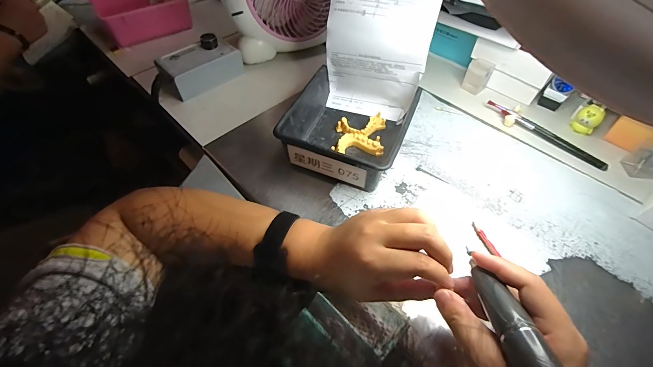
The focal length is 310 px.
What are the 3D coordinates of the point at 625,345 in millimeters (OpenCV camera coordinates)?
(302, 164, 315)

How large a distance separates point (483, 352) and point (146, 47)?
2.665 ft

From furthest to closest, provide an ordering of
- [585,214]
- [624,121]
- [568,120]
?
[568,120] > [624,121] > [585,214]

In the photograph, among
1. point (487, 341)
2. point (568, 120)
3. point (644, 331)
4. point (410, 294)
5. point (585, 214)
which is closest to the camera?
point (487, 341)

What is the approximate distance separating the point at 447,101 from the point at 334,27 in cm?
24.4

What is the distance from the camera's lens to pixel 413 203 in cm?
41.9

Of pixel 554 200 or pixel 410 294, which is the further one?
pixel 554 200

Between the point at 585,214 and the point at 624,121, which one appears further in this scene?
the point at 624,121

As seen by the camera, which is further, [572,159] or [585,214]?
[572,159]

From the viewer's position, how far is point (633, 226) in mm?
395

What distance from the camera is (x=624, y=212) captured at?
0.41m

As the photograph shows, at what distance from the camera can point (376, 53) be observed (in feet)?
1.49

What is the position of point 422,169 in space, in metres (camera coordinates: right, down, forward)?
(0.140, -0.020, 0.454)

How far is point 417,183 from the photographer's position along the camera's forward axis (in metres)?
0.44

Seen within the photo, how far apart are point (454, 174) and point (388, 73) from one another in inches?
7.04

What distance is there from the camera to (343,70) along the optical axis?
1.618 ft

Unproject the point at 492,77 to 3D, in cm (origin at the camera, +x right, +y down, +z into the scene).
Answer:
(29.8, -19.1, 55.9)

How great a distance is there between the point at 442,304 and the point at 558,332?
0.08 meters

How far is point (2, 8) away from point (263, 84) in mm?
584

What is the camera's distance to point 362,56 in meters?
0.47

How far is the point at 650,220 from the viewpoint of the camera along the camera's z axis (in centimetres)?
38.6

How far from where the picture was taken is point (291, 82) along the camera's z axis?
24.96 inches

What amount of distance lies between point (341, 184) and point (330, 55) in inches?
7.99
